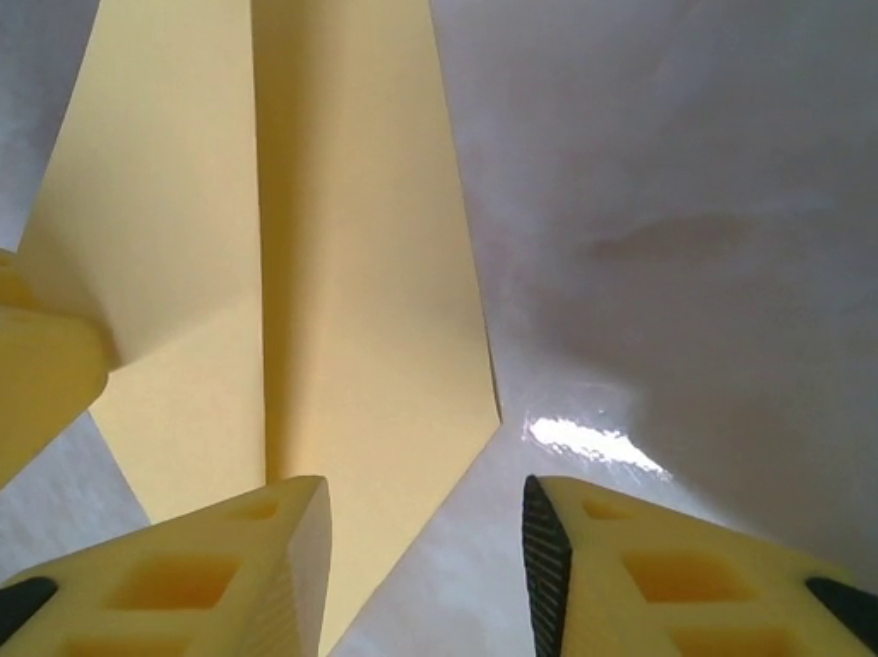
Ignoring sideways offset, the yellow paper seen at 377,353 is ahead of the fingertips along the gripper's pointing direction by 42 mm.
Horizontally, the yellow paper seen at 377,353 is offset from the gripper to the left.
